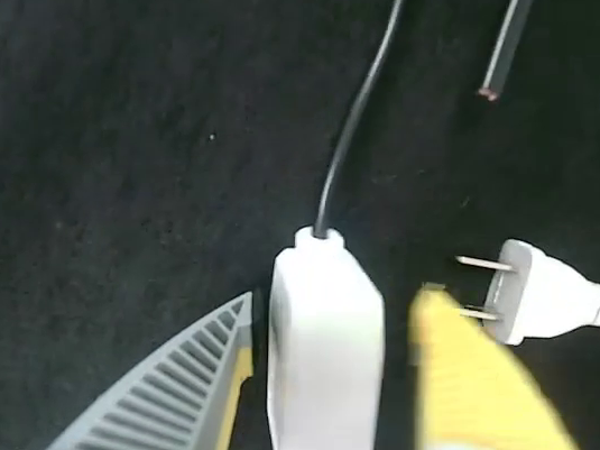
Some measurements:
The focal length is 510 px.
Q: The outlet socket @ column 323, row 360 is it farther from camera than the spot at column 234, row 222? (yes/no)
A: No
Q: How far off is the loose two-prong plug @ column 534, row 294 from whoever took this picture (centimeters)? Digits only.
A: 12.5
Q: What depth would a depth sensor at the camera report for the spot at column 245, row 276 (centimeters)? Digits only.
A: 13.1
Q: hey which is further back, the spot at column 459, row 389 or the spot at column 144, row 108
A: spot at column 144, row 108
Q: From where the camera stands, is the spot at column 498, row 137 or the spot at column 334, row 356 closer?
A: spot at column 334, row 356
